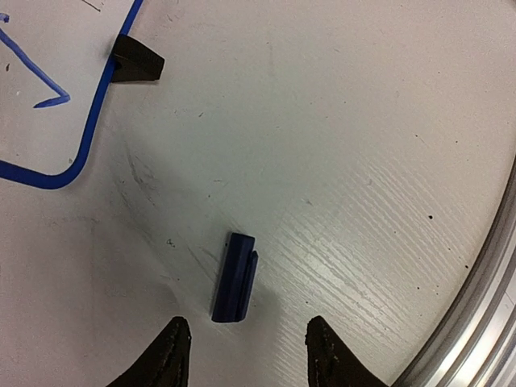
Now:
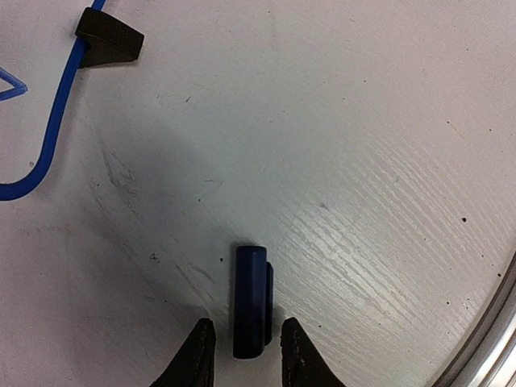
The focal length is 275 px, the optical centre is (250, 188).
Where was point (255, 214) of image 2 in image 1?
[253, 208]
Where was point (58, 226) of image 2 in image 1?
[85, 217]
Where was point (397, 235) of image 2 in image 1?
[371, 228]
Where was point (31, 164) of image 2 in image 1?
[70, 160]
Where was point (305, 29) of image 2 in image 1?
[297, 58]
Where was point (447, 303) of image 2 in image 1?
[418, 288]
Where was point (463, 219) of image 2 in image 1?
[430, 217]
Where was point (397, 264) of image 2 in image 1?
[370, 251]
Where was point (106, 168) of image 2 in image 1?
[131, 169]
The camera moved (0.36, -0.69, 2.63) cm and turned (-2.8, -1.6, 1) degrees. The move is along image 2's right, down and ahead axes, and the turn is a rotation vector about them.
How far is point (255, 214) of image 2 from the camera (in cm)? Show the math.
In image 1: (253, 208)
Lens distortion: small
Corrected for the turn = (253, 208) rotated by (2.8, 1.6, -1) degrees = (261, 194)
Disparity in y = 194 - 214 = -20 px
Pixels from centre = 194 - 188 = 6 px
Depth = (focal length * move down - pixels from centre * move ahead) / disparity = (275 * (-0.69) - 6 * 2.63) / (-20) = (-189.75 - 15.78) / (-20) = -205.53 / (-20) = 10.3 cm
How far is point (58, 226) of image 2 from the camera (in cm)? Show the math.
In image 1: (85, 217)
Lens distortion: too large to triangulate
Depth by eye ~ 10.1 cm
